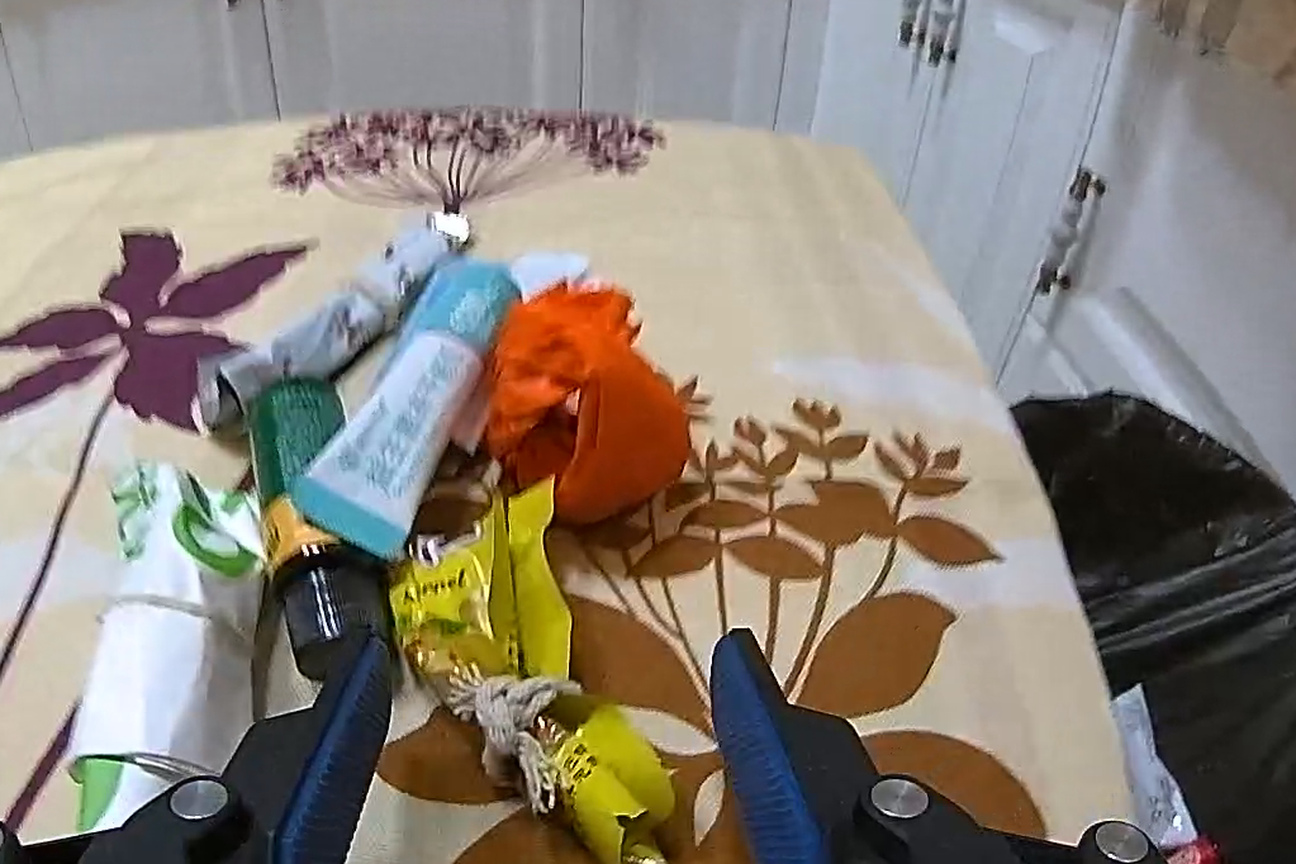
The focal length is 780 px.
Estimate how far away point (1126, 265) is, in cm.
46.7
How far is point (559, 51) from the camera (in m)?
0.980
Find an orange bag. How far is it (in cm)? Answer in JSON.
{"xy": [588, 418], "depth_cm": 15.0}
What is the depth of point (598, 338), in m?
0.157
